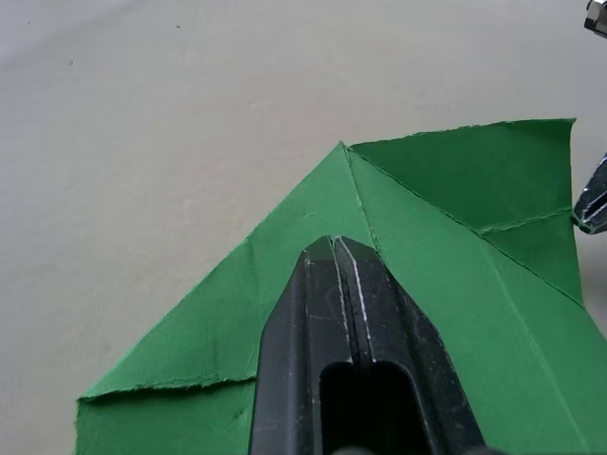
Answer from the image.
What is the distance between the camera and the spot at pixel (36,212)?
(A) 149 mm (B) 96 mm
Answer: (B) 96 mm
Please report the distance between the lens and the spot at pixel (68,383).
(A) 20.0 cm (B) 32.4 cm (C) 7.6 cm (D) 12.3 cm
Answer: (C) 7.6 cm
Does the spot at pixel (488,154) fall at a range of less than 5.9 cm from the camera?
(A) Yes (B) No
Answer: (B) No
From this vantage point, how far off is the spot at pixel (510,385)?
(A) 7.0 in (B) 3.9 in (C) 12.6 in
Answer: (B) 3.9 in
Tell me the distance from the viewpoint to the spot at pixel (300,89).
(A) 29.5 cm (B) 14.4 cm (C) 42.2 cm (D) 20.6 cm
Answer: (B) 14.4 cm
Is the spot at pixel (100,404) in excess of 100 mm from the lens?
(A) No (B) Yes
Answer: (A) No
